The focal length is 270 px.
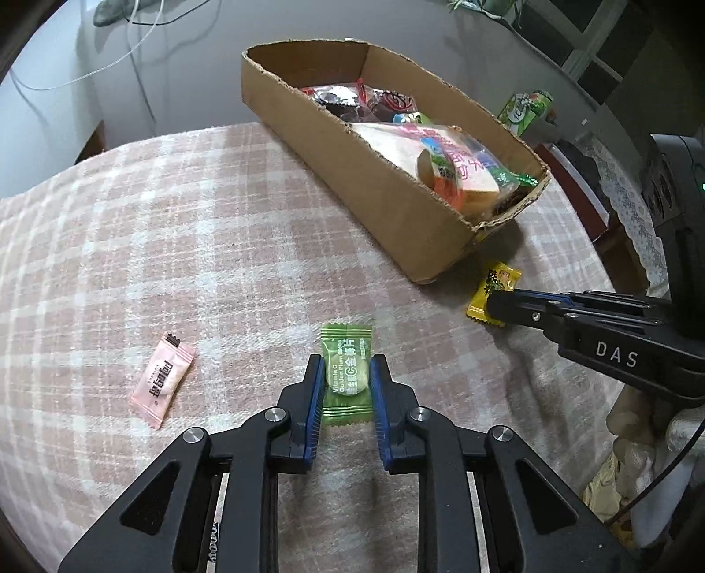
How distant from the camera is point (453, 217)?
109mm

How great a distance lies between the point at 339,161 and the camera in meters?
0.14

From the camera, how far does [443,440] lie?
0.216 ft

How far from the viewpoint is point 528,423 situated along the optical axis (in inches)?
5.58

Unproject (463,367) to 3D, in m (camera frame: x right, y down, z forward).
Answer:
(0.070, 0.045, 0.150)

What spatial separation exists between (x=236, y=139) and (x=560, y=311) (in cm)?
25.2

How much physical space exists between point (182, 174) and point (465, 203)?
20.2 centimetres

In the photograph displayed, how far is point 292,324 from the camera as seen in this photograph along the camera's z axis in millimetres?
139

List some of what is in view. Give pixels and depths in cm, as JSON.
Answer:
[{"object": "pink candy packet", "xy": [163, 381], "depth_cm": 10.7}, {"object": "yellow packet", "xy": [481, 299], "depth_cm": 16.4}, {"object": "green candy packet", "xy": [346, 372], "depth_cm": 12.0}, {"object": "green box", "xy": [525, 110], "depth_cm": 52.5}]

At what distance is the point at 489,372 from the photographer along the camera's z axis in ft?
0.50

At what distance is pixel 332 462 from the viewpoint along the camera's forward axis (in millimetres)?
113

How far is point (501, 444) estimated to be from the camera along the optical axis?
6.0cm

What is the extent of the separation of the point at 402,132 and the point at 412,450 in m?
0.19

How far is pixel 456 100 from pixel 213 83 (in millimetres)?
517

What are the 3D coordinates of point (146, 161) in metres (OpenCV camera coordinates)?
(-0.167, -0.109, 0.159)

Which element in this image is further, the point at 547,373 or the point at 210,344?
the point at 547,373

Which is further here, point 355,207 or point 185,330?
point 355,207

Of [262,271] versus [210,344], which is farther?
[262,271]
